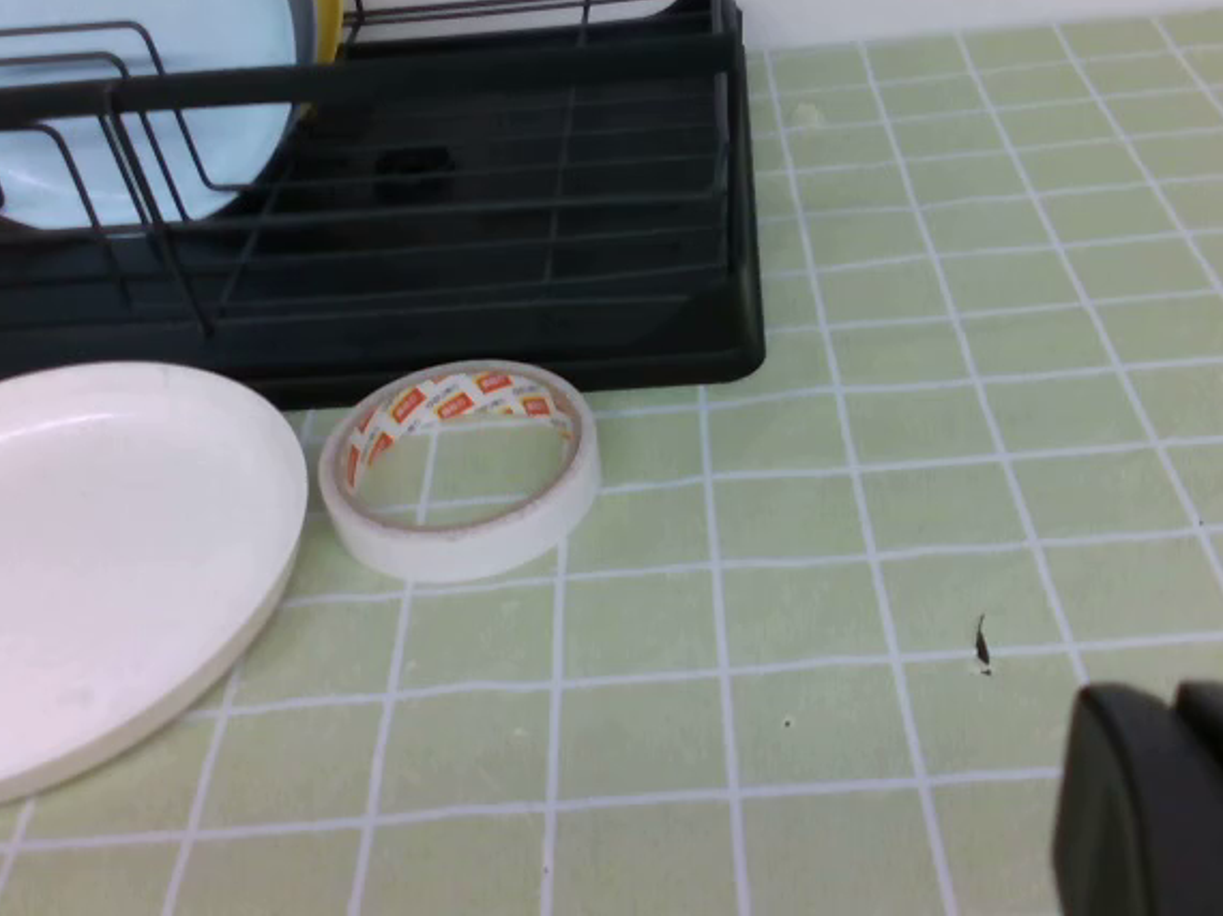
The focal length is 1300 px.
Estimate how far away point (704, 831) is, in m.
0.339
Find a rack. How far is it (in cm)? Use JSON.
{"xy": [494, 187], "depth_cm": 54.7}
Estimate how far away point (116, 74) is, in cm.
52.0
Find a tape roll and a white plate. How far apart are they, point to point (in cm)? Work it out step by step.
Tape roll: pixel (436, 395), depth ≈ 45.5 cm
White plate: pixel (131, 496), depth ≈ 43.7 cm
Offset in the image plane ≈ 10.4 cm
Depth offset = 45.5 − 43.7 = 1.8 cm
Straight-line distance = √(offset in the image plane² + depth offset²) = √(10.4² + 1.8²) = 10.6 cm
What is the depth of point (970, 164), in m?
0.560
